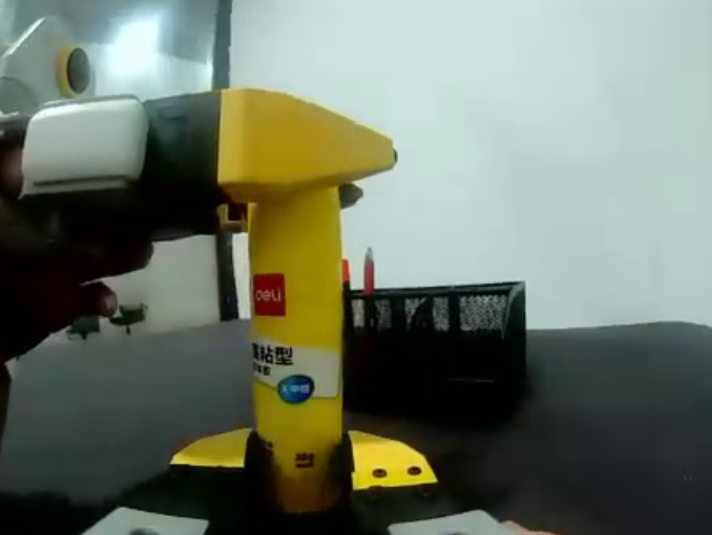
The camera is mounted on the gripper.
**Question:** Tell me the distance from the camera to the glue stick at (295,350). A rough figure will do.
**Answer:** Approximately 10 cm.

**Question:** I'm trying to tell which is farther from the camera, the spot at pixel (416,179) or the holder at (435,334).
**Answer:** The spot at pixel (416,179).

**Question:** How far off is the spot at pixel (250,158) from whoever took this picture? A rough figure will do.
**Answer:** Approximately 7 cm.

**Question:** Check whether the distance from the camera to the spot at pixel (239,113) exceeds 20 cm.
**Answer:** No.

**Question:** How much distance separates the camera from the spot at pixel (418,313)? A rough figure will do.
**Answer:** Approximately 32 cm.

